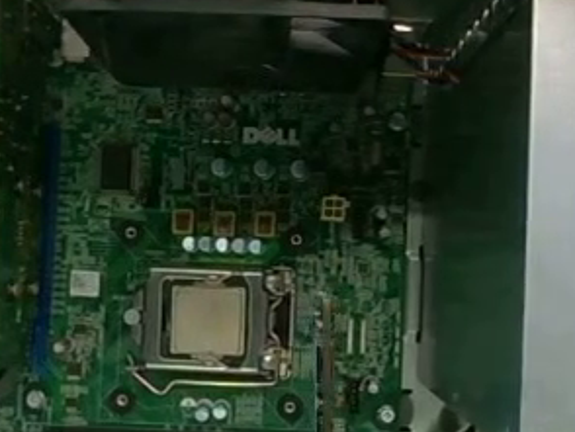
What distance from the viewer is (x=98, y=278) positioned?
1.138ft

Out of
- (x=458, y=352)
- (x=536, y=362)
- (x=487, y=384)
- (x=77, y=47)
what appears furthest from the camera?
(x=77, y=47)

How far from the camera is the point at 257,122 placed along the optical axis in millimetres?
354

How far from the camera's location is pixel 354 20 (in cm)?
21.9

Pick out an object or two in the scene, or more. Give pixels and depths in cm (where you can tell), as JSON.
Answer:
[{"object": "processor socket", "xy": [220, 319], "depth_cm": 34.1}, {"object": "ram", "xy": [323, 417]}]

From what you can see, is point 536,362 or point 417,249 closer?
point 536,362

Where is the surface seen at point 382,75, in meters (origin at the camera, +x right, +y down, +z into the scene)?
(0.040, -0.059, 0.327)

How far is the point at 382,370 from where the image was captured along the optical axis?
1.141ft

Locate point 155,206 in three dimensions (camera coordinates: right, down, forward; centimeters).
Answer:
(-5.9, -0.4, 34.9)

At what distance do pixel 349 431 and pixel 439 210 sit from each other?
4.17 inches

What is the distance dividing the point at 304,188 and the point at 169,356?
9.6 centimetres

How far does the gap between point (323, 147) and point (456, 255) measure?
0.089 m

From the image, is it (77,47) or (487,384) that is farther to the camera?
(77,47)

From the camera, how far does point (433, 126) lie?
1.152ft

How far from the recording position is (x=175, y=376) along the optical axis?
342mm

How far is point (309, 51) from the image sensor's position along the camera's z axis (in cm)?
26.9

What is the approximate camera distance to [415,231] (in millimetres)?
359

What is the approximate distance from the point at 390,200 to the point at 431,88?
5.4 cm
